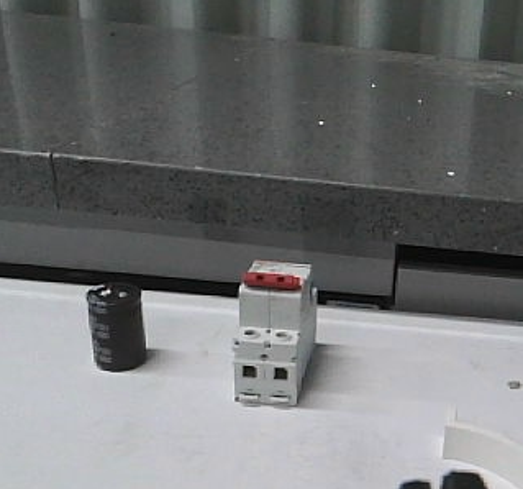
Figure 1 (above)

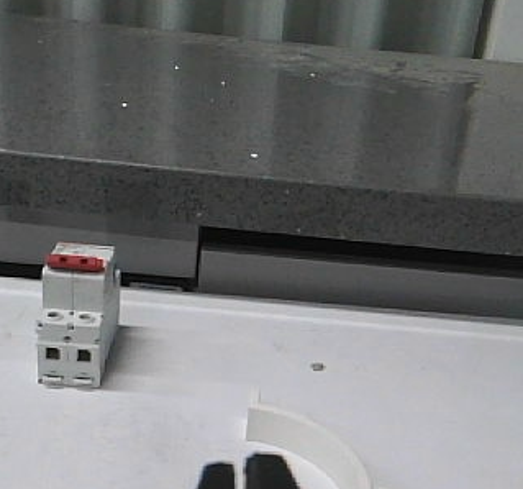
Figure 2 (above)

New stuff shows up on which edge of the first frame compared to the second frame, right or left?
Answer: left
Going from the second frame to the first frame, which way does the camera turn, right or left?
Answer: left
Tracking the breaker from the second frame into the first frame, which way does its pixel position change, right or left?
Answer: right
